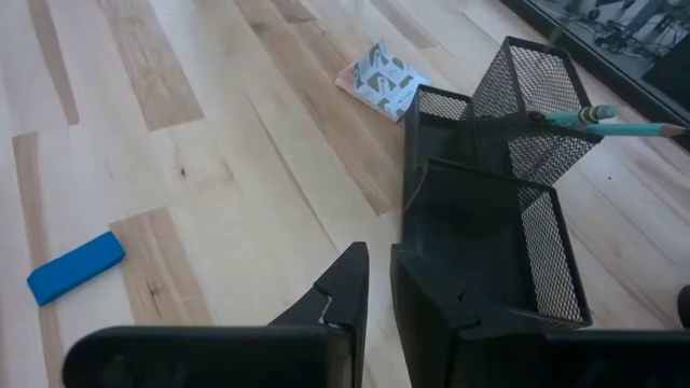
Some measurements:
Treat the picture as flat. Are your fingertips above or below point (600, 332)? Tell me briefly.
In the picture, the fingertips are above point (600, 332).
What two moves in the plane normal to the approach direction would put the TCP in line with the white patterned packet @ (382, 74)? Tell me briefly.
Shift it 26 millimetres to the right and 46 millimetres up.
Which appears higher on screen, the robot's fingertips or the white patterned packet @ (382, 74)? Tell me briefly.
In the picture, the white patterned packet @ (382, 74) appears higher than the robot's fingertips.
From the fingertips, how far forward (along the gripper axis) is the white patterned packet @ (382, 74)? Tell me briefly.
292 millimetres from the fingertips.
